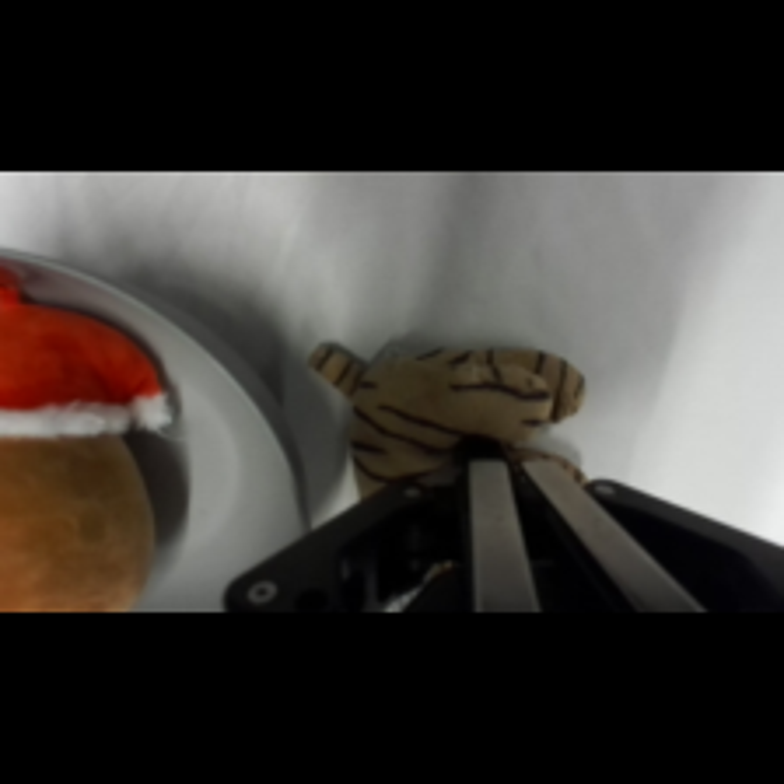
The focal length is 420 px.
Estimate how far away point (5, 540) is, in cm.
11.7
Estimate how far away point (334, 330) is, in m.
0.173
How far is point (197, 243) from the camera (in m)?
0.165
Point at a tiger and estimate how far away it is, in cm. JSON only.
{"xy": [446, 411], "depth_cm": 14.8}
